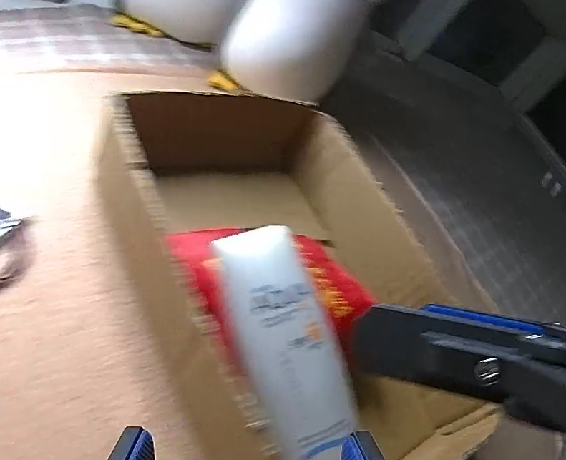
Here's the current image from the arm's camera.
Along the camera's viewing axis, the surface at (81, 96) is 13 inches out.
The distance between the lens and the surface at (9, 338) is 7 inches.
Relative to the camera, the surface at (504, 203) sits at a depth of 27 inches.
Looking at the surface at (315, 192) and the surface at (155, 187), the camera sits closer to the surface at (155, 187).
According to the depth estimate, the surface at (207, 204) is 12 inches from the camera.
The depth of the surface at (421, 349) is 4 inches.
